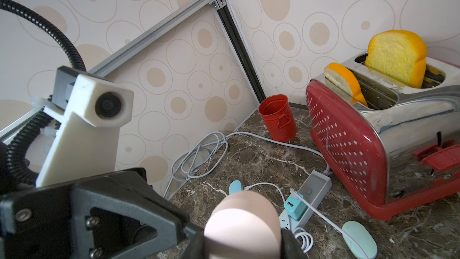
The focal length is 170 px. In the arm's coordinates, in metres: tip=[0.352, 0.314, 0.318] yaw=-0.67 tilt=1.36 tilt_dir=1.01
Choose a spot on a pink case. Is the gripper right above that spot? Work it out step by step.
Pink case: pixel (242, 239)
Going straight down, the gripper lands at: (243, 240)
Error right in the image ≈ 0.006 m
Error up in the image ≈ -0.006 m
Image right, in the arm's axes = (cos(yaw), sin(yaw)) = (cos(-0.67), sin(-0.67)) = (0.784, -0.621)
Image up, in the arm's axes = (-sin(yaw), cos(yaw)) = (0.621, 0.784)
Move = error right * image right + error up * image up = 0.006 * (0.784, -0.621) + (-0.006) * (0.621, 0.784) = (0.001, -0.008) m
Target = tip + move = (0.352, 0.314) + (0.001, -0.008) = (0.353, 0.306) m
Distance to move = sqrt(0.001^2 + (-0.008)^2) = 0.008 m
Lined up (within 0.02 m)? 0.008 < 0.02, so yes
